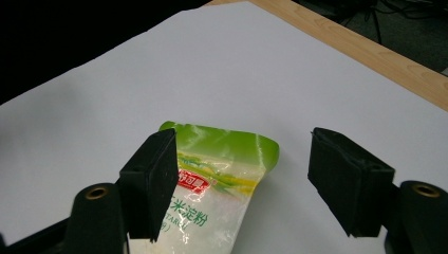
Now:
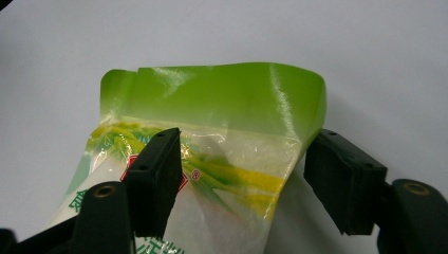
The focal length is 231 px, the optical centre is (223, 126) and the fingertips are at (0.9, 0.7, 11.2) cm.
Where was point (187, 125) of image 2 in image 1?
[211, 157]
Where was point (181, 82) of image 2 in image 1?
[208, 135]
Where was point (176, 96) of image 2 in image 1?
[205, 142]
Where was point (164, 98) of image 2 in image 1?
[197, 142]
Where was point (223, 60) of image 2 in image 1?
[231, 125]
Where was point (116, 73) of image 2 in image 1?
[170, 123]
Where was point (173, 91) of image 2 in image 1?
[203, 139]
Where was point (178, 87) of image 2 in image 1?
[206, 137]
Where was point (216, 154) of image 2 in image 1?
[226, 172]
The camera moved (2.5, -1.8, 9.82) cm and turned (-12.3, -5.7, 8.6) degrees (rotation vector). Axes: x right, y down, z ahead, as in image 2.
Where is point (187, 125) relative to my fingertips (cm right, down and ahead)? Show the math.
Same point in image 1: (211, 157)
Lens distortion: small
Corrected for the turn = (211, 157) rotated by (12.3, 5.7, -8.6) degrees = (235, 107)
Shift in x = 235 - 187 = 48 px
Pixels from centre = 235 - 223 = 12 px
Depth = (focal length * move right - pixels from centre * move ahead) / shift = (231 * 2.5 - 12 * 9.82) / 48 = (577.5 - 117.84) / 48 = 459.66 / 48 = 9.6 cm
Right of the camera = (x - centre x) * depth / focal length = (187 - 223) * 9.6 / 231 = -1.5 cm
Down from the camera = (y - centre y) * depth / focal length = (125 - 126) * 9.6 / 231 = 0.0 cm
Offset = (right, down, depth) - fingertips = (-1.5, 0.0, 9.6) - (0.9, 0.7, 11.2) = (-2.4, -0.7, -1.6) cm
Is that point where the fingertips would close? maybe
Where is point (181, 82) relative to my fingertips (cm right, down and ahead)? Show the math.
Same point in image 1: (208, 135)
Lens distortion: small
Corrected for the turn = (208, 135) rotated by (12.3, 5.7, -8.6) degrees = (229, 86)
Shift in x = 229 - 181 = 48 px
Pixels from centre = 229 - 223 = 6 px
Depth = (focal length * move right - pixels from centre * move ahead) / shift = (231 * 2.5 - 6 * 9.82) / 48 = (577.5 - 58.92) / 48 = 518.58 / 48 = 10.8 cm
Right of the camera = (x - centre x) * depth / focal length = (181 - 223) * 10.8 / 231 = -2.0 cm
Down from the camera = (y - centre y) * depth / focal length = (82 - 126) * 10.8 / 231 = -2.1 cm
Offset = (right, down, depth) - fingertips = (-2.0, -2.1, 10.8) - (0.9, 0.7, 11.2) = (-2.9, -2.8, -0.4) cm
Is that point where the fingertips would close? no
